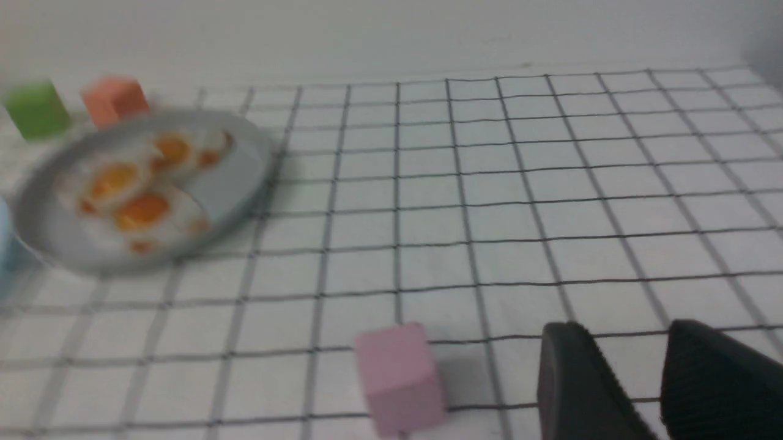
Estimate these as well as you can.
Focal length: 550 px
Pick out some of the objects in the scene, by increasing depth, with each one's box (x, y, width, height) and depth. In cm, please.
pink block: [355, 323, 91, 113]; 24.4 cm
fried egg: [83, 185, 127, 70]; 39.8 cm
fried egg: [54, 145, 100, 71]; 41.7 cm
gray plate: [12, 111, 263, 162]; 42.2 cm
fried egg: [150, 128, 84, 52]; 45.1 cm
orange block: [81, 76, 69, 51]; 48.2 cm
green block: [4, 81, 66, 59]; 49.2 cm

